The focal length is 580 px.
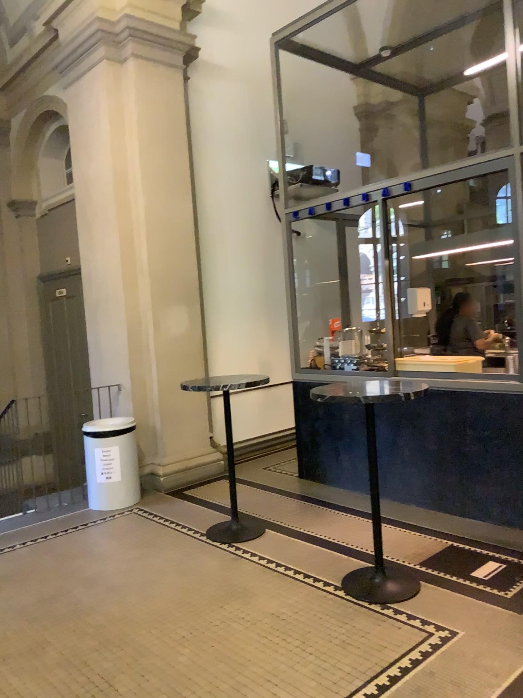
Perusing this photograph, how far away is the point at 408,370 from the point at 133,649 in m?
2.77

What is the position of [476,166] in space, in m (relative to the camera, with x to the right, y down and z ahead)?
(1.48, -1.20, 3.97)

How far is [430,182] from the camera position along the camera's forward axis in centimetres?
419

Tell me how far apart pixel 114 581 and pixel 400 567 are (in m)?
1.71

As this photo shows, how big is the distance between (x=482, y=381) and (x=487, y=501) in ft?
2.74

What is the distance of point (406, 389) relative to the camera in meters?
4.51

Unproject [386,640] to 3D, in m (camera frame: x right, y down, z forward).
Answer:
(0.59, 1.38, 2.69)

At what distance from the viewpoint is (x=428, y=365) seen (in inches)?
177

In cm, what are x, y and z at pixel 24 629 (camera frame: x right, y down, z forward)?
(-122, 149, 301)

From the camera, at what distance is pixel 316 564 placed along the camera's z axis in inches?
139

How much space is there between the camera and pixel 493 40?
14.0 ft

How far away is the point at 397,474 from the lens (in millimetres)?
4629

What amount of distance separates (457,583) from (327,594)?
2.37 ft

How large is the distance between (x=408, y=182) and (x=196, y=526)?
3.01m

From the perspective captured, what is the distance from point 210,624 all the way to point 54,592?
3.49 feet

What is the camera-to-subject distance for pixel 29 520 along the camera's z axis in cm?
460

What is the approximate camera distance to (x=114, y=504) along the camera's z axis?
4.76 meters

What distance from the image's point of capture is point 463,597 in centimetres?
304
